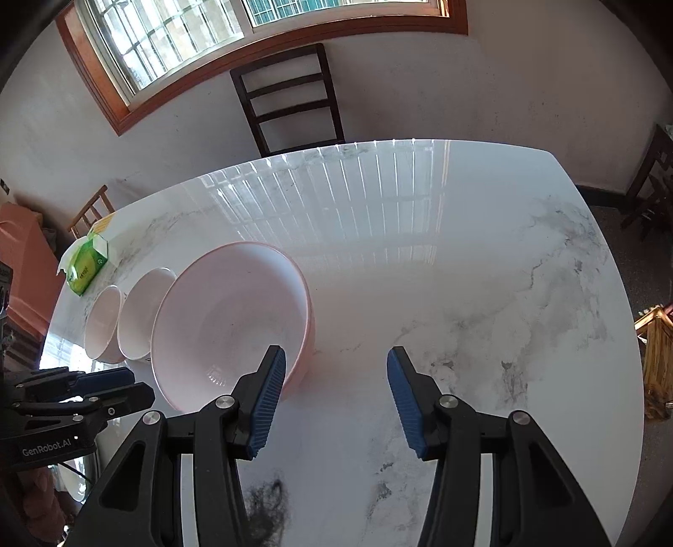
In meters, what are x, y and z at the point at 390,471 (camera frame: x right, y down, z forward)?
(0.046, 0.155, 0.172)

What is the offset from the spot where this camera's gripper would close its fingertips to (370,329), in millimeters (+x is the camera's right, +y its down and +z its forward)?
(31, 4, 110)

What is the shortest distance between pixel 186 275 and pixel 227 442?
194mm

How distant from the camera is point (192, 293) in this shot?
21.8 centimetres

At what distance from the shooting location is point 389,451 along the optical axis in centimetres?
18.2

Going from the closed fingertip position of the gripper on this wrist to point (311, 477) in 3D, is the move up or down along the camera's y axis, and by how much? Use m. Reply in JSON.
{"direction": "down", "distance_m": 0.131}

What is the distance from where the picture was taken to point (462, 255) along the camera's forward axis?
0.26 m

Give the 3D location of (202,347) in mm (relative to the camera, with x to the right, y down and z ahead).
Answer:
(-132, 60, 227)

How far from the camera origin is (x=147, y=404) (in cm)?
12.8

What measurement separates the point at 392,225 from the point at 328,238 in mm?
77

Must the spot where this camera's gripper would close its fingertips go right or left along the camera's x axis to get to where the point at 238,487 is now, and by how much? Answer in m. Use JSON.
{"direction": "left", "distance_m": 0.025}

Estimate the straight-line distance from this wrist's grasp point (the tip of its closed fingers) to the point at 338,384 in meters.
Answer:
0.10

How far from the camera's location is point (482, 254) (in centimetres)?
25.0

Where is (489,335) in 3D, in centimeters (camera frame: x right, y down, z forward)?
(14.4, 4.7, 20.9)

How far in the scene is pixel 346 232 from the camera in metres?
0.30

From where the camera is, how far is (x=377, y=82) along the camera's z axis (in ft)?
2.31

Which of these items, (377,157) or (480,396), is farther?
(377,157)

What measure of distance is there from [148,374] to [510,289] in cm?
44.5

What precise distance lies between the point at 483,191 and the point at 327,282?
0.24 metres

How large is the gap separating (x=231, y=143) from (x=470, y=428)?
46.89 inches

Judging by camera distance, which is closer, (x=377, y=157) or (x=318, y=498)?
(x=318, y=498)

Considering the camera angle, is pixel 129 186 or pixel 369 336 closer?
pixel 369 336

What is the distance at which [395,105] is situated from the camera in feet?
2.56

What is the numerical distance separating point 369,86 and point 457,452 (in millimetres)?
1016

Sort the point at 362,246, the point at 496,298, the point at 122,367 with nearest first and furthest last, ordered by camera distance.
the point at 122,367
the point at 496,298
the point at 362,246

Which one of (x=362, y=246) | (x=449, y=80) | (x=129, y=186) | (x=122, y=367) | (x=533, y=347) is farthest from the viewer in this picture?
(x=129, y=186)

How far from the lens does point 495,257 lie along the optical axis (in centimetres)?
24.5
